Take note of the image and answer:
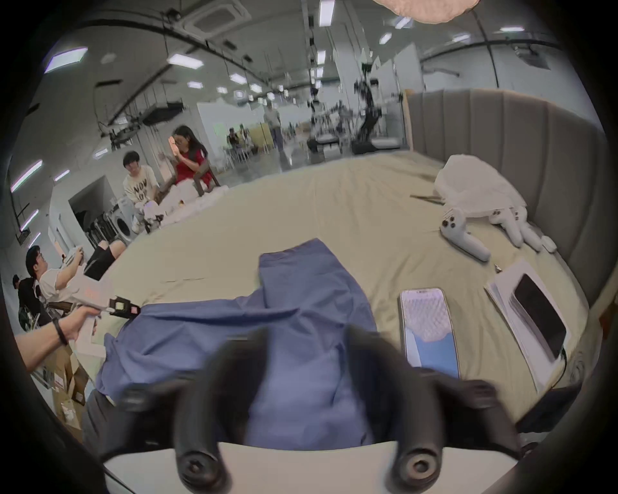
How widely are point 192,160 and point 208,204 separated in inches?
34.90

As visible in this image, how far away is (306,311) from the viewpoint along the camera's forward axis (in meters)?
0.25

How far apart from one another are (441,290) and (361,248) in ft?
0.56

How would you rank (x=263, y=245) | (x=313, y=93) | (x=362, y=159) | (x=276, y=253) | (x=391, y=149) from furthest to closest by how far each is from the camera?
(x=313, y=93)
(x=391, y=149)
(x=362, y=159)
(x=263, y=245)
(x=276, y=253)

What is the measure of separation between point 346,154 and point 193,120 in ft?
20.09

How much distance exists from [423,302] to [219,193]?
1.07m

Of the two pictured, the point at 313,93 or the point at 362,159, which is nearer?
the point at 362,159

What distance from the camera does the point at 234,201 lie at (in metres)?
0.79

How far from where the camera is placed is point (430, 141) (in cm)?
65.0

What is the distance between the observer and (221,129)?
5.60 meters

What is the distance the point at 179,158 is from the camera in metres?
1.27

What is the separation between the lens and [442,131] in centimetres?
53.5

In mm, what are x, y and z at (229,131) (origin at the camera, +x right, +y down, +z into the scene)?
(-3105, -4534, 5775)

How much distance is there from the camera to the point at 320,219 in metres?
0.47

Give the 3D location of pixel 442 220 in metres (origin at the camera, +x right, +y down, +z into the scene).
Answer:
(0.314, -0.065, 0.357)

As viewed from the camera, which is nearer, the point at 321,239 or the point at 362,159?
the point at 321,239

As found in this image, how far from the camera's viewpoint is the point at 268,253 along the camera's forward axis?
403mm

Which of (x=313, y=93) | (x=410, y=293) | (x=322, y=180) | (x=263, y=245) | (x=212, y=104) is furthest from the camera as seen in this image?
(x=212, y=104)

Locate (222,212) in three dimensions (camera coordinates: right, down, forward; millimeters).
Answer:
(-364, -147, 708)

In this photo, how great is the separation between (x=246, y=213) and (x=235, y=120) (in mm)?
7399

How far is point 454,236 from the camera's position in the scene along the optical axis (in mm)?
288

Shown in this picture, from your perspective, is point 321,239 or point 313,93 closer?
point 321,239

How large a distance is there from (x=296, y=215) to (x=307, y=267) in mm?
231
